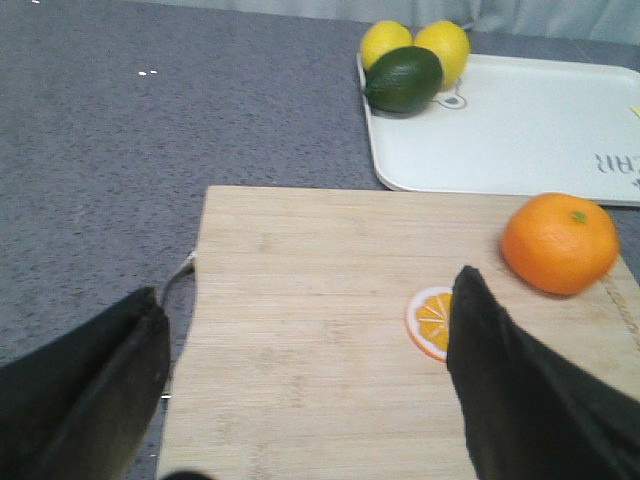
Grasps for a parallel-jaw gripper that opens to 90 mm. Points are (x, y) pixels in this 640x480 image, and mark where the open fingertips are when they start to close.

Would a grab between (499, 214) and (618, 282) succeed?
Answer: Yes

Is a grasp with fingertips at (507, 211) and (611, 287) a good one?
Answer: Yes

